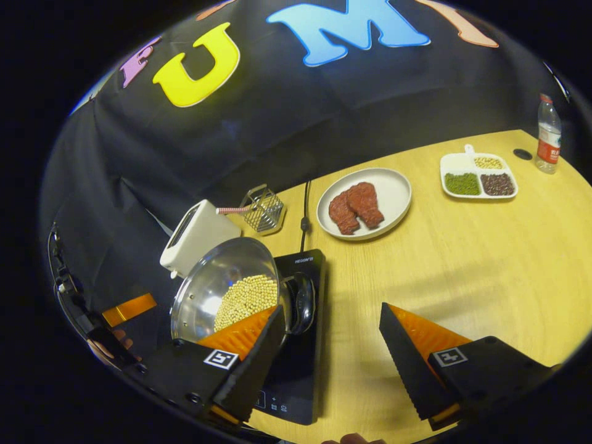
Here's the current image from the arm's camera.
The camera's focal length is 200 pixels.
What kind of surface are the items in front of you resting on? They are on a light, yellowish wooden table.
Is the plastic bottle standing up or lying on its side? The bottle is standing upright.
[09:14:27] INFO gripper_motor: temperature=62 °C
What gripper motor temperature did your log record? 62 °C
Depth reading at pixel 476,134? 35.6cm
depth from camera for the cooktop at 300,375 17.3cm
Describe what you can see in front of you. My two gripper jaws reach over a table with a metal pan, a black cooktop, a white toaster-like appliance and a wire basket on it. Farther back are a plate with reddish-brown meat-like pieces, a sectioned dish and a bottle. A dark cloth with big colorful letters hangs behind it all.
what's the real distance the cooktop at 300,375 to pixel 386,221 32.7cm
Give me the range from the camera to the pot at 217,280. 32.3cm
